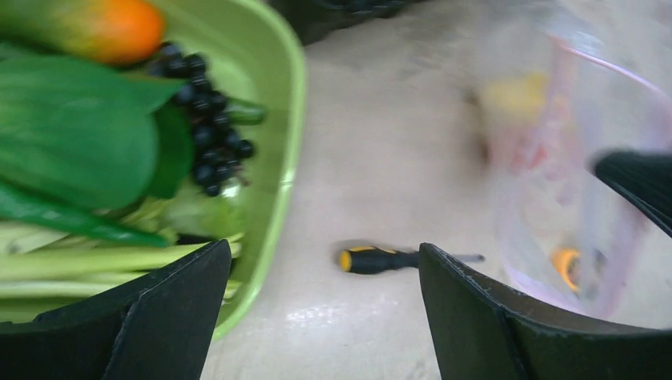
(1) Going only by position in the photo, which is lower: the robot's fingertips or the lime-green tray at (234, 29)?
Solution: In the photo, the robot's fingertips appear lower than the lime-green tray at (234, 29).
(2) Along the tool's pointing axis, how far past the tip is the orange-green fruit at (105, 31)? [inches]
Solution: I'd say 7.0 inches.
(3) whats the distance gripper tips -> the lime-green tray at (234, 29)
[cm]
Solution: I estimate 23.7 centimeters.
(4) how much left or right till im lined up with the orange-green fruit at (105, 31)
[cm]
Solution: Just about 16.9 centimeters left.
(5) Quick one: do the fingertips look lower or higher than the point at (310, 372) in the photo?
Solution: In the photo, the fingertips appear higher than the point at (310, 372).
